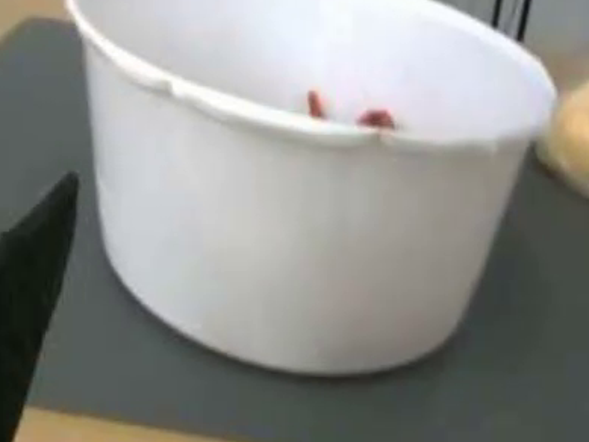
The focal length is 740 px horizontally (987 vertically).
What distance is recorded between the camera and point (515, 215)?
46.4 cm

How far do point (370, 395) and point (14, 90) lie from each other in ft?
1.01

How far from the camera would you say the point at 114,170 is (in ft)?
0.99

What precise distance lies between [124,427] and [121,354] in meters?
0.03

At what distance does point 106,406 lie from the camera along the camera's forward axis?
0.28 metres

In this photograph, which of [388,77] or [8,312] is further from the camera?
[388,77]

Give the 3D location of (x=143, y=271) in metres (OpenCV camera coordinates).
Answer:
(-0.063, 0.016, 0.308)

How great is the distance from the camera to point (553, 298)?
39.0 cm

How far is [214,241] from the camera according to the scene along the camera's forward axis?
277mm

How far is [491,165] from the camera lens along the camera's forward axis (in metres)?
0.28

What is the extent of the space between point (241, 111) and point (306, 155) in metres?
0.03

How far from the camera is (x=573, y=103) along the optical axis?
51.7 centimetres

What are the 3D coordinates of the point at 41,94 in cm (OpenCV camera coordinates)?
(-16.8, -6.4, 49.0)

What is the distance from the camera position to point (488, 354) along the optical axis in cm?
34.1

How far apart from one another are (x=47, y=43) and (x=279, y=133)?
0.38m

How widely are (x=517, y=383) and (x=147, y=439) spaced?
165 mm

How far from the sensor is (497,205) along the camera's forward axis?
1.010 ft

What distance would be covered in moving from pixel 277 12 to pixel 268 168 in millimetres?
204

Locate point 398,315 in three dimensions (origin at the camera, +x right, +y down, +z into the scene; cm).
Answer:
(4.3, 2.9, 29.8)
